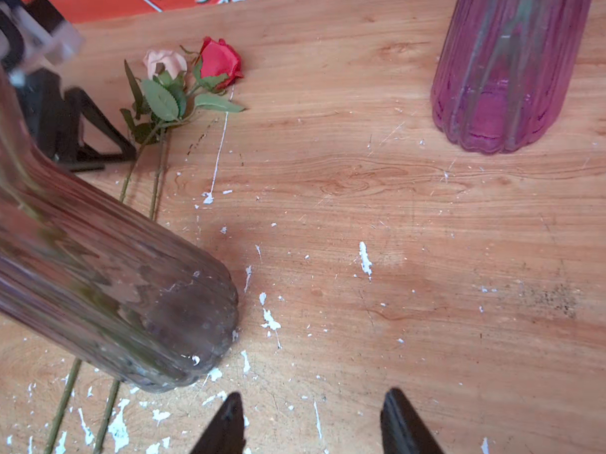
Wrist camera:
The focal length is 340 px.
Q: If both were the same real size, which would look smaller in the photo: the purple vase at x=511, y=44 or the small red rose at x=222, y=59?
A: The small red rose.
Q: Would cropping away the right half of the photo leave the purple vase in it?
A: No.
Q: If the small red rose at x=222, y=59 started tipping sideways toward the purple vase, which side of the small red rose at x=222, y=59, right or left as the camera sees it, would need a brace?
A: Right.
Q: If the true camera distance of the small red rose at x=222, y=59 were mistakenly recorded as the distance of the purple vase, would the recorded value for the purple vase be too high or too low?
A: Too high.
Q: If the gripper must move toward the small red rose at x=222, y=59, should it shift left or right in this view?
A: Left.
